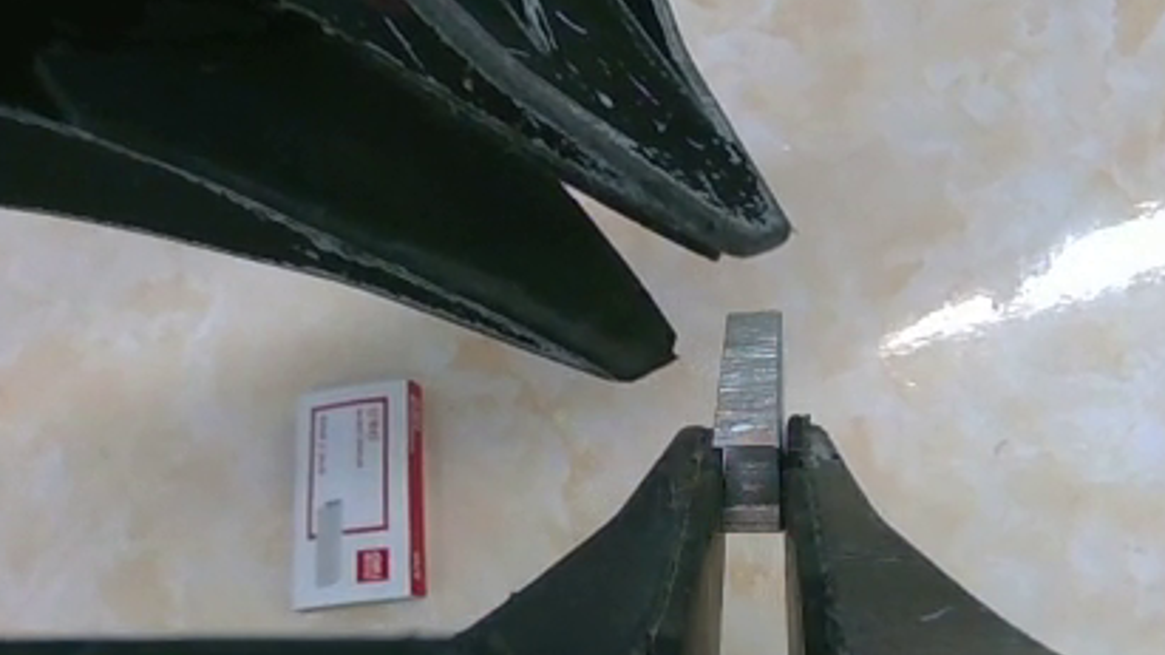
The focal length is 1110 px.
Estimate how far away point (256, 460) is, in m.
0.370
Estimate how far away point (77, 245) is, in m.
0.414
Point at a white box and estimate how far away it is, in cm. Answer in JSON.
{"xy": [364, 537], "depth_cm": 33.9}
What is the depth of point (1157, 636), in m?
0.296
